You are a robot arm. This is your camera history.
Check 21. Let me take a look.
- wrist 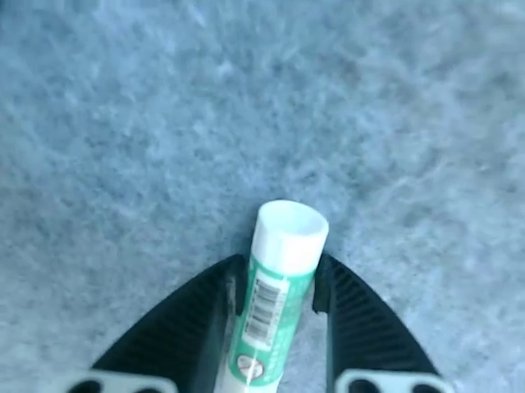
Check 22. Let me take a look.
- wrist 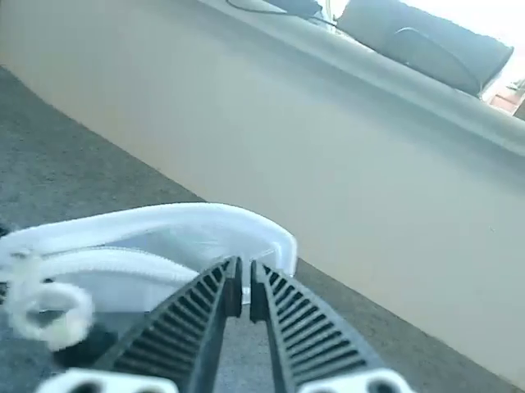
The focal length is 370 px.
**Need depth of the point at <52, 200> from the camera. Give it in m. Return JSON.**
{"answer_m": 0.392}

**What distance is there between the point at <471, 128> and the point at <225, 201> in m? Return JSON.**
{"answer_m": 0.321}

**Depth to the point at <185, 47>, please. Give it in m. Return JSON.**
{"answer_m": 0.503}

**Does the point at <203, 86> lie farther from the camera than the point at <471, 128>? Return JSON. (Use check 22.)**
{"answer": true}

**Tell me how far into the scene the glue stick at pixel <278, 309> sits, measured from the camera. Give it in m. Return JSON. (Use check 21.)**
{"answer_m": 0.107}

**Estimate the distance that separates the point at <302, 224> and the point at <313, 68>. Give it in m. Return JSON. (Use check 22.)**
{"answer_m": 0.202}

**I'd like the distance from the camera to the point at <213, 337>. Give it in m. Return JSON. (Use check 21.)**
{"answer_m": 0.093}

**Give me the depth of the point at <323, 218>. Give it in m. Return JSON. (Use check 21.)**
{"answer_m": 0.105}

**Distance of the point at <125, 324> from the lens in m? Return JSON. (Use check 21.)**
{"answer_m": 0.133}

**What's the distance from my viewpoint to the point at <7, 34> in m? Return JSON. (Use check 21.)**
{"answer_m": 0.087}

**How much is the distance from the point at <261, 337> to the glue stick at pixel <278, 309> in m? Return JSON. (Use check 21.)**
{"answer_m": 0.012}

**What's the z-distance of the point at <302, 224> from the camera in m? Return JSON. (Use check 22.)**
{"answer_m": 0.505}

